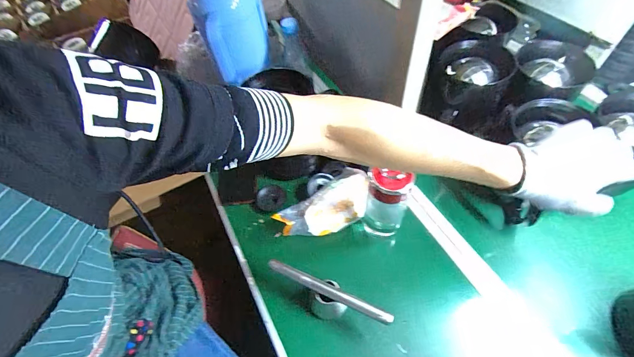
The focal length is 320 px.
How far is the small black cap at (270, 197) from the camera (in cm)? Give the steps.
Opposite edges: (255, 199), (286, 199)
Actual size parallel to the image plane ≈ 6.3 cm
Size in the image = 286 - 255 = 31 px
Depth = focal length * actual size / size in the image = 320 * 6.3 / 31 = 65.0 cm
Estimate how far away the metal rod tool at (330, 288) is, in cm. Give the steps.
Opposite edges: (268, 262), (393, 322)
Actual size parallel to the image plane ≈ 21.9 cm
Size in the image = sqrt((393 - 268)^2 + (322 - 262)^2) = 139 px
Depth = focal length * actual size / size in the image = 320 * 21.9 / 139 = 50.4 cm
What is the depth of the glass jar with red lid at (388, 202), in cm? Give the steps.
Opposite edges: (392, 170), (382, 236)
Actual size parallel to the image plane ≈ 11.0 cm
Size in the image = sqrt((392 - 382)^2 + (236 - 170)^2) = 67 px
Depth = focal length * actual size / size in the image = 320 * 11.0 / 67 = 52.5 cm
